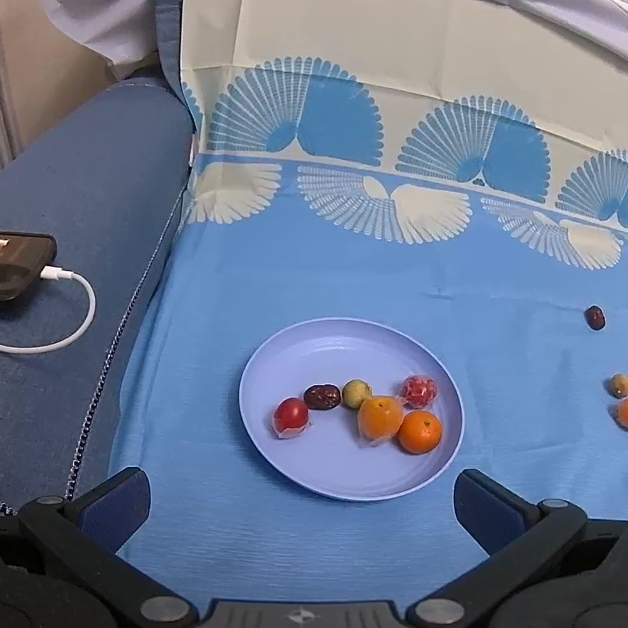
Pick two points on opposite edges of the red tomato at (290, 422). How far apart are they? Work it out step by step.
Actual span ≈ 3.3 cm
Opposite edges: (290, 398), (290, 437)
Span in the image = 437 - 398 = 39 px
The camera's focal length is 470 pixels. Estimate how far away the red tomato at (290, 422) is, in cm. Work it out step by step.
Depth = focal length · actual span / span in the image = 470 · 3.3 / 39 = 39.8 cm
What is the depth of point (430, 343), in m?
0.49
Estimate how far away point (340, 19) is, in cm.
54.9
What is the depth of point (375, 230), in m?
0.63
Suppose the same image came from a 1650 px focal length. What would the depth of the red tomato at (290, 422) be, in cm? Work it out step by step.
Depth = focal length · actual span / span in the image = 1650 · 3.3 / 39 = 139.6 cm
